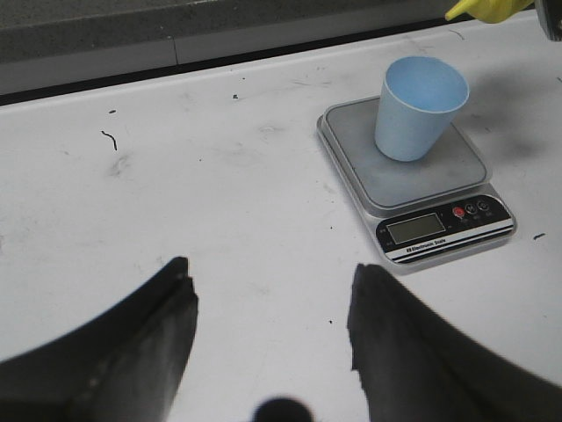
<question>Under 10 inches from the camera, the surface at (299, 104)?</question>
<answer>No.</answer>
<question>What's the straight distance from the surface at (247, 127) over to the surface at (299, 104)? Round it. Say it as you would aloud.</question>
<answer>Three inches.</answer>
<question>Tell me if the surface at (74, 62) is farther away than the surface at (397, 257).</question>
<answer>Yes.</answer>
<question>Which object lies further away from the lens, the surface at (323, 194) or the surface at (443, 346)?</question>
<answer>The surface at (323, 194).</answer>
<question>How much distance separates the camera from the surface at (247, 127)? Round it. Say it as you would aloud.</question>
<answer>Twenty inches.</answer>
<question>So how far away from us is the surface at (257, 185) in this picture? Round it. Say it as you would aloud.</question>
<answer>Eighteen inches.</answer>
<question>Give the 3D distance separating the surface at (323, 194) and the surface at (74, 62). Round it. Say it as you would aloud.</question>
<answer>Thirteen inches.</answer>
